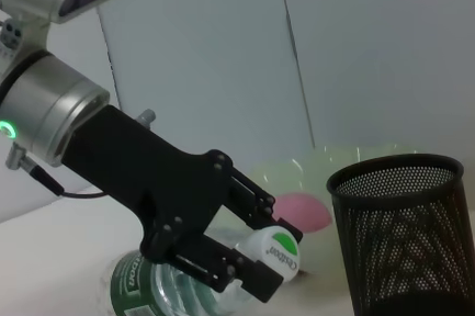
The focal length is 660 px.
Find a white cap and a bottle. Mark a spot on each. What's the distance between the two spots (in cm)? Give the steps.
White cap: at (272, 245), depth ~ 41.1 cm
Bottle: at (143, 294), depth ~ 46.4 cm
Offset across the image ~ 9.9 cm
Depth offset = 46.4 - 41.1 = 5.3 cm
Straight-line distance = sqrt(offset across the image**2 + depth offset**2) = sqrt(9.9**2 + 5.3**2) = 11.2 cm
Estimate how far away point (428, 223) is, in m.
0.375
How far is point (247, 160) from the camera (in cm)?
81.9
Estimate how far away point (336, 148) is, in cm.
67.9
